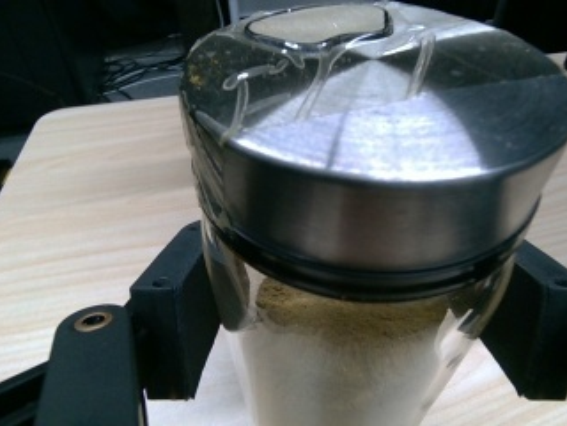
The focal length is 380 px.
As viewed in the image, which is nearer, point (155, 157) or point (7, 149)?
point (155, 157)

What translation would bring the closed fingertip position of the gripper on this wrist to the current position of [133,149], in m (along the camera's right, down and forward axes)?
(-0.144, -0.060, 0.221)

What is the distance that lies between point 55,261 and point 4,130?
1389 mm

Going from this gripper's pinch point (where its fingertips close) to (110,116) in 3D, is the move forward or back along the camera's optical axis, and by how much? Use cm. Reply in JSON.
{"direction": "forward", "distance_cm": 26.8}

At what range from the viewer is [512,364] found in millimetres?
76

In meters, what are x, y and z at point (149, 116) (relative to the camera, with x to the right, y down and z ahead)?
(-0.128, -0.093, 0.375)

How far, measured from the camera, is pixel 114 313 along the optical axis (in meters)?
0.068

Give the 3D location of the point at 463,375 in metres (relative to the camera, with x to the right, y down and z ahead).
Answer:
(0.084, 0.076, 0.173)

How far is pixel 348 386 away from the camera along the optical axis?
0.069 meters

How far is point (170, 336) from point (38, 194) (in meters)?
0.275

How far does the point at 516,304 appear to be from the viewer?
75 millimetres

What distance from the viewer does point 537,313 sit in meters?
0.068

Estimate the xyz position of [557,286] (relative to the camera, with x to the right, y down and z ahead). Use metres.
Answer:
(0.050, 0.013, 0.066)

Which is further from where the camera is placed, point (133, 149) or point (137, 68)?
point (137, 68)

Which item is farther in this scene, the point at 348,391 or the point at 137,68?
the point at 137,68

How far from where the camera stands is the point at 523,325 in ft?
0.238

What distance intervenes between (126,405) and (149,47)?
2.150 metres

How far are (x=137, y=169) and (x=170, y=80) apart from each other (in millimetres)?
1626

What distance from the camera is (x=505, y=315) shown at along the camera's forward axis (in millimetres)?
79

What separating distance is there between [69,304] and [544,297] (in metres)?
0.225

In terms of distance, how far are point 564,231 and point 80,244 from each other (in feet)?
1.036

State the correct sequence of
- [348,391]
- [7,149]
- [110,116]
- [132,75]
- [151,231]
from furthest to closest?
[132,75], [7,149], [110,116], [151,231], [348,391]

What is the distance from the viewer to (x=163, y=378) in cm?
7.5

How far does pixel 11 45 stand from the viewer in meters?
1.192

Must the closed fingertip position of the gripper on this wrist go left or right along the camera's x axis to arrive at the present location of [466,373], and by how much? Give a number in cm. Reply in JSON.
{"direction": "right", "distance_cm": 6.8}

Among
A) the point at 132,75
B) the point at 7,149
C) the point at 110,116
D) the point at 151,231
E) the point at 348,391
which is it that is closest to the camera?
the point at 348,391

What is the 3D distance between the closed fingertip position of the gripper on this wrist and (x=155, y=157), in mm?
248
